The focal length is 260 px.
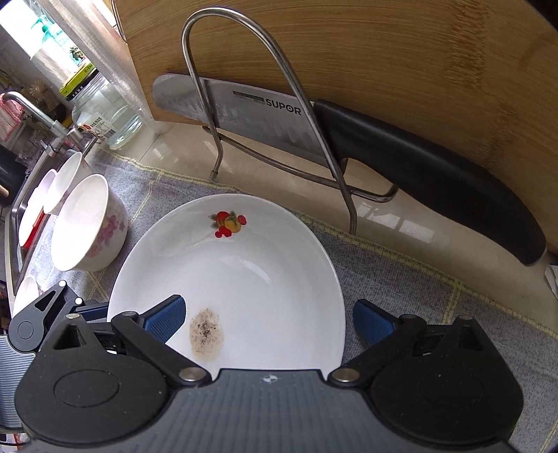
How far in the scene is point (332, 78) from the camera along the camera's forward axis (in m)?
0.10

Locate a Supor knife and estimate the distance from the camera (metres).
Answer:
(279,115), 0.128 metres

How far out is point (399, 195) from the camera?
0.564ft

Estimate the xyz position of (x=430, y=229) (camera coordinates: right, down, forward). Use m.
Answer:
(0.104, -0.007, 0.154)

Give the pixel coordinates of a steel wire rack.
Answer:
(216, 105)

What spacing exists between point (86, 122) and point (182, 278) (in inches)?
12.38

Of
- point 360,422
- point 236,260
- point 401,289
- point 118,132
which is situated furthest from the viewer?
point 118,132

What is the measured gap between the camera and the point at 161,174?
0.873 feet

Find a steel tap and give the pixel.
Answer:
(38, 115)

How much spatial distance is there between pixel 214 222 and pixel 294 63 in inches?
4.80

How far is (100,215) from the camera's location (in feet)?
0.66

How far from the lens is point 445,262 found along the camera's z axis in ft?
0.46

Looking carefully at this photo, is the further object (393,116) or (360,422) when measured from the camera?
(393,116)

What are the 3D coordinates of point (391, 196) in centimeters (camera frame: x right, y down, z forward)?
(6.1, -2.3, 12.8)

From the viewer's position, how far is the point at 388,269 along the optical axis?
15.1cm

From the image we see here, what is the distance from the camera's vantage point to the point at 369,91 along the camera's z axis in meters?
0.10

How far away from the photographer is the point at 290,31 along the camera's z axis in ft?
0.31

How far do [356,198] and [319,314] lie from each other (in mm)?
91

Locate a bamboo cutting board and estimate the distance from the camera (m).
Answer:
(401, 52), 0.077 m

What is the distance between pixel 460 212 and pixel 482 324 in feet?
0.27

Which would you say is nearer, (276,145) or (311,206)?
(276,145)

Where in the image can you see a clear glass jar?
(105,115)
